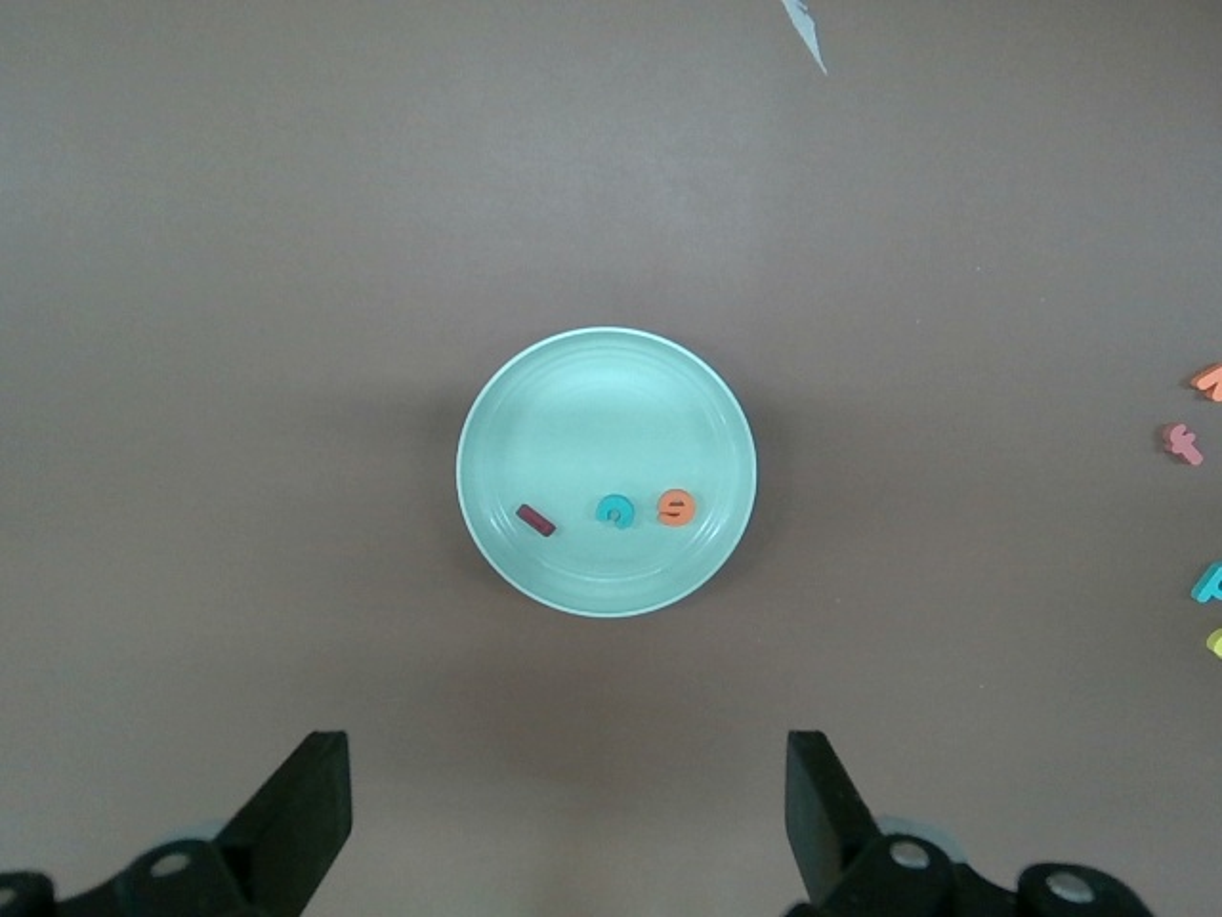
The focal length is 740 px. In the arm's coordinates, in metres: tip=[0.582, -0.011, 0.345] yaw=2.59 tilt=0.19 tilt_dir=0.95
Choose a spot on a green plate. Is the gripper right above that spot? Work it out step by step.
Green plate: at (600, 411)
Spot straight below the gripper: (606, 417)
Offset right in the image ~ -0.005 m
Offset up in the image ~ 0.004 m
Image right, in the arm's axes = (cos(yaw), sin(yaw)) = (cos(2.59), sin(2.59)) = (-0.852, 0.524)
Image up, in the arm's axes = (-sin(yaw), cos(yaw)) = (-0.524, -0.852)
Move = offset right * image right + offset up * image up = -0.005 * (-0.852, 0.524) + 0.004 * (-0.524, -0.852) = (0.002, -0.006) m
New position = tip + move = (0.582, -0.011) + (0.002, -0.006) = (0.584, -0.017) m
Distance to move = sqrt(0.002**2 + (-0.006)**2) = 0.006 m
Lined up (within 0.02 m)? 0.006 < 0.02, so yes
